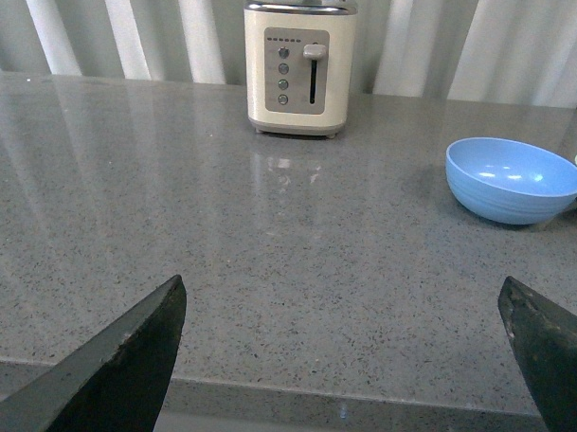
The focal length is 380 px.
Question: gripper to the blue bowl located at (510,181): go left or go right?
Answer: Right

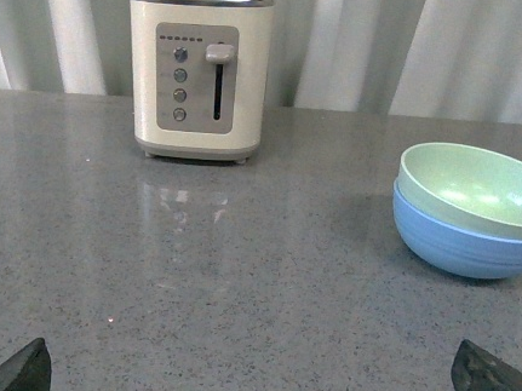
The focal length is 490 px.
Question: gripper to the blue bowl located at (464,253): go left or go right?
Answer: Right

